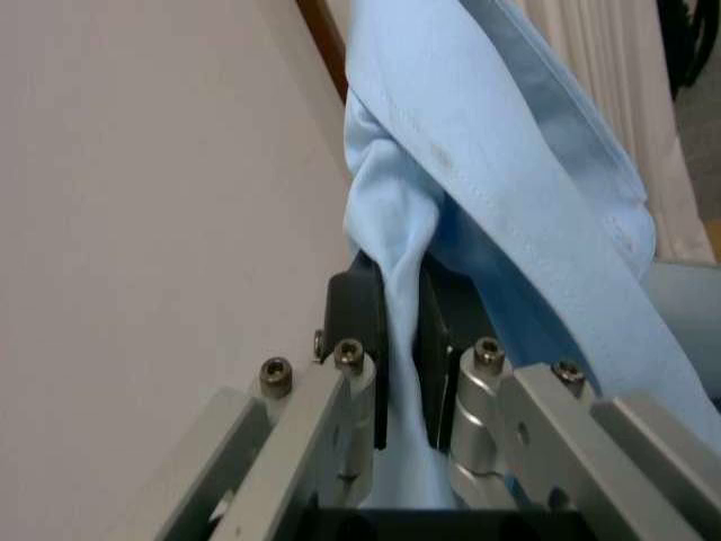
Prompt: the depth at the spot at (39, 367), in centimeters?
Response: 36.9 centimeters, roughly.

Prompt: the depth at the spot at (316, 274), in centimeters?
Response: 70.6 centimeters, roughly.

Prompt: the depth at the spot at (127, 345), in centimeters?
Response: 43.6 centimeters, roughly.

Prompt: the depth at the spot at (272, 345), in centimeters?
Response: 60.7 centimeters, roughly.

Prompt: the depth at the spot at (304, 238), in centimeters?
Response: 69.2 centimeters, roughly.

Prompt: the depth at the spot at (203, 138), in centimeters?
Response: 54.6 centimeters, roughly.

